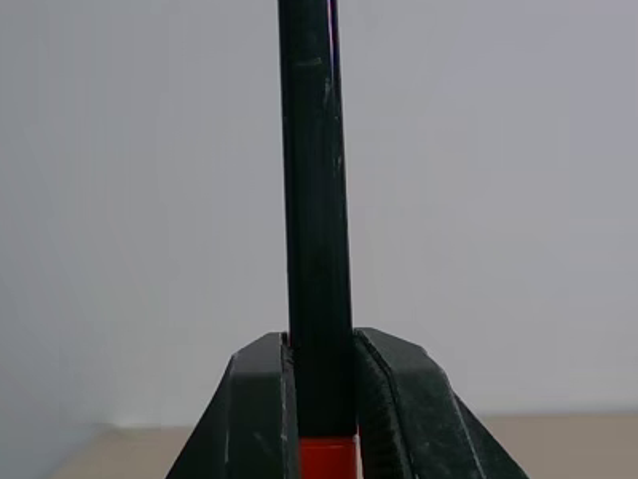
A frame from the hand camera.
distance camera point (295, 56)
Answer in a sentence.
It's 10.1 cm away.
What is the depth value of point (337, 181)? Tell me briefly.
Roughly 10.0 cm from the viewpoint.
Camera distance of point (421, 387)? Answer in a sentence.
It's 7.6 cm away.
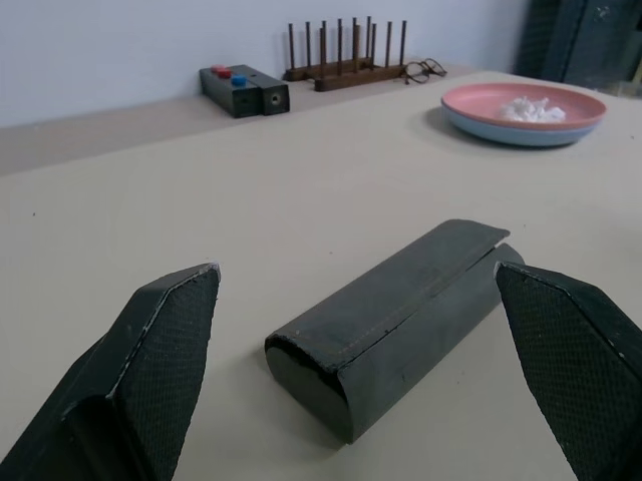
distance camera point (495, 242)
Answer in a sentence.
It's 24.0 cm away.
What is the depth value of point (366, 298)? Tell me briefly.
Roughly 19.6 cm from the viewpoint.
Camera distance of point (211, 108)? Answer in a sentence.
It's 61.9 cm away.
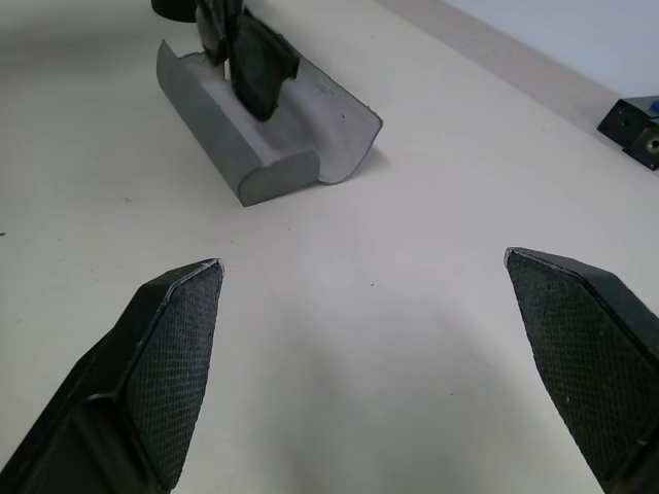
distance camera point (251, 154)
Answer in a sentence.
It's 24.8 cm away.
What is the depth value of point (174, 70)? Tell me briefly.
Roughly 29.1 cm from the viewpoint.
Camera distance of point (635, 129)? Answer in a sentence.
It's 44.1 cm away.
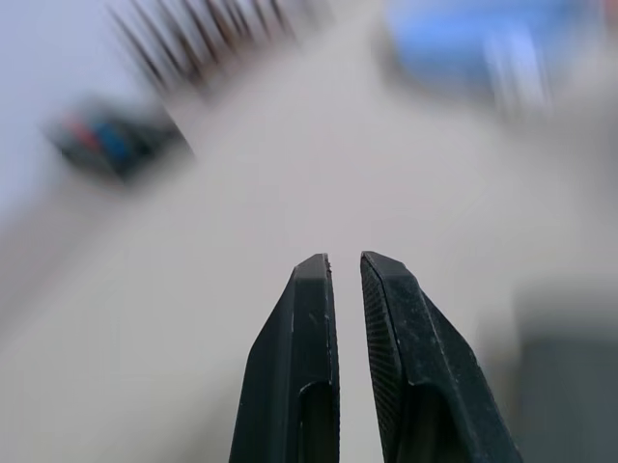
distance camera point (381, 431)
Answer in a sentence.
It's 7.2 cm away.
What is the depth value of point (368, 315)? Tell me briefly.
Roughly 8.1 cm from the viewpoint.
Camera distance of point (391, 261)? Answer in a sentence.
It's 8.6 cm away.
